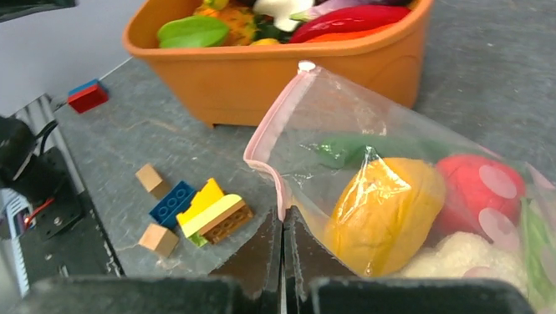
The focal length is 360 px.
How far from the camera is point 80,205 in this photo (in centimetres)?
55.1

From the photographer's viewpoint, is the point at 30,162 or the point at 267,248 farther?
the point at 30,162

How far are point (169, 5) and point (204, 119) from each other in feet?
0.578

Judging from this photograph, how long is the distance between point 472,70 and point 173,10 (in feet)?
1.438

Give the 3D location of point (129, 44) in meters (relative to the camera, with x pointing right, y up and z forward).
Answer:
(-0.184, 0.139, 0.456)

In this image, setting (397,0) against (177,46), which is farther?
(177,46)

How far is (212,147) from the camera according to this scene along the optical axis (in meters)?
0.547

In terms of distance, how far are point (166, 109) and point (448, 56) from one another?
0.459 m

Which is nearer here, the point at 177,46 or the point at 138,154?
the point at 177,46

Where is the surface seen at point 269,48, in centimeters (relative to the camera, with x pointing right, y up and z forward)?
(-0.8, 10.7, 36.4)

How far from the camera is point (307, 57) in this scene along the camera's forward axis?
1.171ft

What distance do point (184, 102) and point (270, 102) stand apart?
14.2cm

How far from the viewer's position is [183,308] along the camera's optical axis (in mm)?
32

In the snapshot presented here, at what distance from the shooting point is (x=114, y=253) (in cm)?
48.6

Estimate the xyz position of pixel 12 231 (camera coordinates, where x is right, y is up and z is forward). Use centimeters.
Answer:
(-41.7, -11.8, 56.9)

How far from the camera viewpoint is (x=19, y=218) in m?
0.584

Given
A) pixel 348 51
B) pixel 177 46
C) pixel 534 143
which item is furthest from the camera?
pixel 177 46

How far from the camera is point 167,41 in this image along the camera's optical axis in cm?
50.6

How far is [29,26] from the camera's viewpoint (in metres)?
0.728

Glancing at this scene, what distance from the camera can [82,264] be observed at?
1.596ft

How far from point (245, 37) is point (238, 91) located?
0.460 feet

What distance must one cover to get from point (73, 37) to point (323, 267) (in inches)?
34.38

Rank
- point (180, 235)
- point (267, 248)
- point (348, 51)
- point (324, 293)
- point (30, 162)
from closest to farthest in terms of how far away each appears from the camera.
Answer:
point (324, 293) → point (267, 248) → point (348, 51) → point (180, 235) → point (30, 162)
